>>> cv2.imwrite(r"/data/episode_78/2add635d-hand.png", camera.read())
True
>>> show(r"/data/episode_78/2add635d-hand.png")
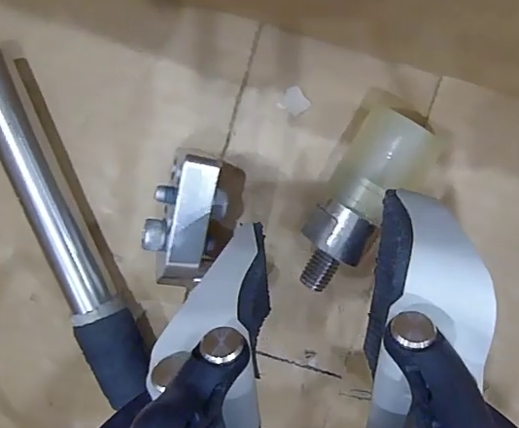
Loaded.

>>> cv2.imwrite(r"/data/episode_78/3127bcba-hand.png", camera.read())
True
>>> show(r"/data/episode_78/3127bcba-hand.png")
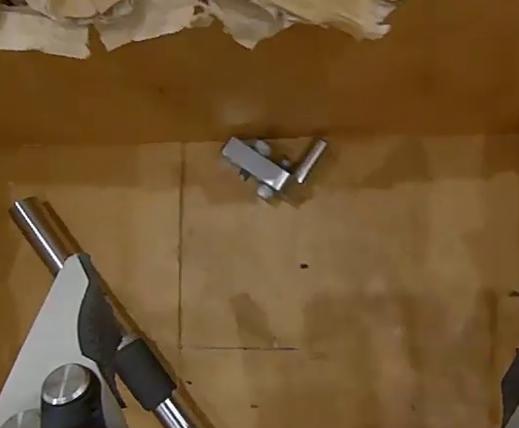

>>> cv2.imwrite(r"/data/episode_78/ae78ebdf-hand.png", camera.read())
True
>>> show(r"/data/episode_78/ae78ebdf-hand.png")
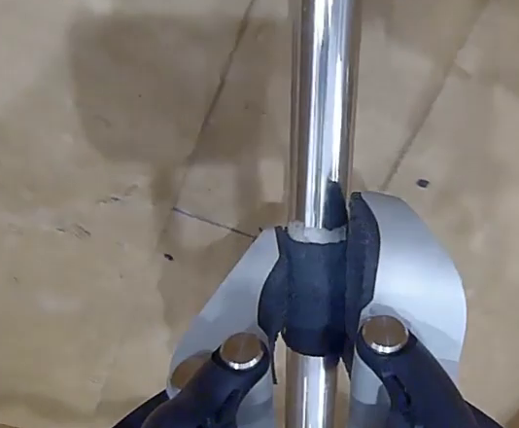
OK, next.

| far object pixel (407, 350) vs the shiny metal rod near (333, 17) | The shiny metal rod near (333, 17). |
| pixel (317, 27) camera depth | 12.1 cm. |
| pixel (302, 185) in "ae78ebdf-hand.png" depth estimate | 11.7 cm. |
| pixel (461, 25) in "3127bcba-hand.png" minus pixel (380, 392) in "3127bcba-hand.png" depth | -10.2 cm. |
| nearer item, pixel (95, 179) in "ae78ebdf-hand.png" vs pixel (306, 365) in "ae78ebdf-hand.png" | Pixel (306, 365) in "ae78ebdf-hand.png". |
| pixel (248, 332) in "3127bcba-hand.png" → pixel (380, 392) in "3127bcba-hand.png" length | 7.3 cm. |
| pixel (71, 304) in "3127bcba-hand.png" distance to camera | 10.5 cm. |
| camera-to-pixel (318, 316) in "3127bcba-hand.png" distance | 23.3 cm. |
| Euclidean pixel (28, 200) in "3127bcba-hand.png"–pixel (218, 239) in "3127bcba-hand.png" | 9.6 cm. |
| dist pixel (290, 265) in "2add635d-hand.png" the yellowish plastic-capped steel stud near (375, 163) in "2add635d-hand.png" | 4.6 cm. |
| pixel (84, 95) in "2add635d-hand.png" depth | 16.3 cm. |
